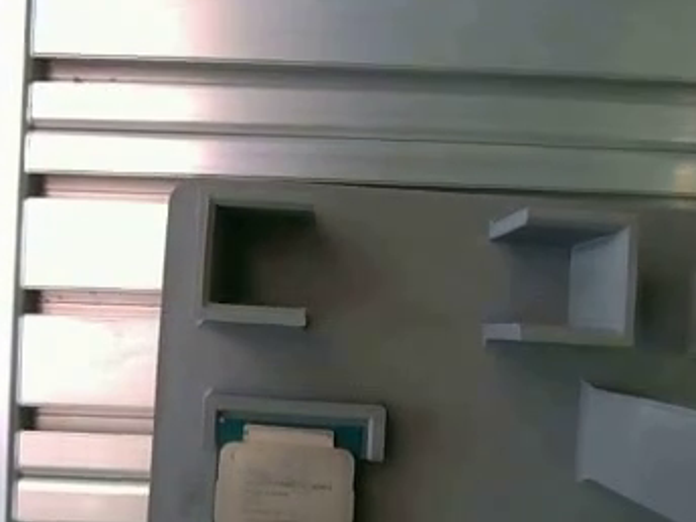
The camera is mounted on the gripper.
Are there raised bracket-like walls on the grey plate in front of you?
Yes, there are.
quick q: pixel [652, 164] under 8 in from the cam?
no
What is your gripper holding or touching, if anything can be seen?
No gripper fingers can be clearly made out in this view, and nothing is visibly being held.
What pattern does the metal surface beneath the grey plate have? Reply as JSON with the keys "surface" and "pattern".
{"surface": "metal", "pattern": "long parallel grooves"}
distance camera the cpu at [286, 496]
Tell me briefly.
It's 9.7 in away.
